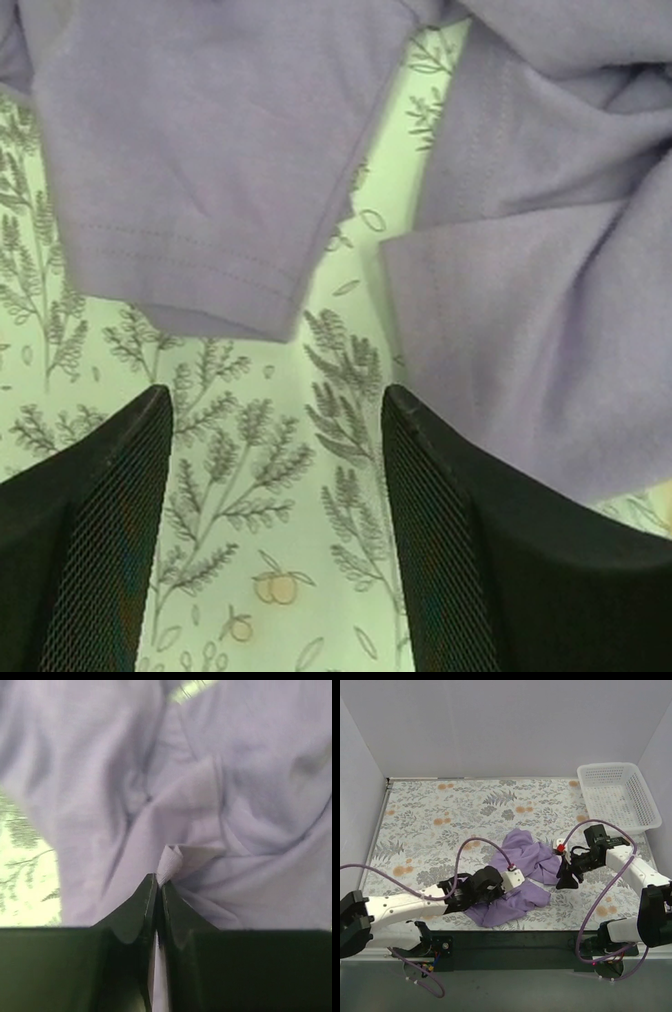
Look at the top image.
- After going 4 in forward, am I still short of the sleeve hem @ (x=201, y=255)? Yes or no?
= No
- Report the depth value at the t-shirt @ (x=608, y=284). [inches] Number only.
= 7.9
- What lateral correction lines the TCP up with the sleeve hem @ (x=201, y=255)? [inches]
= left 0.9
